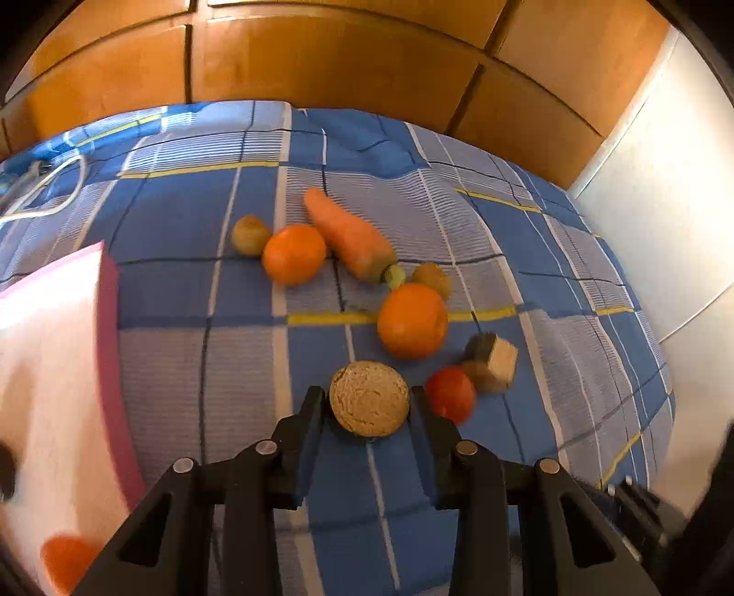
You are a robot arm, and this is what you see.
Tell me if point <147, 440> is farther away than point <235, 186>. No.
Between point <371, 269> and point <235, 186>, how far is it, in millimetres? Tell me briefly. Somewhere around 137mm.
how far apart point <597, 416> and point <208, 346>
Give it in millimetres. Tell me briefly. Somewhere around 279mm.
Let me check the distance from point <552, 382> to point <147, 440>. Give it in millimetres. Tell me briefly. Around 252mm, point to point.
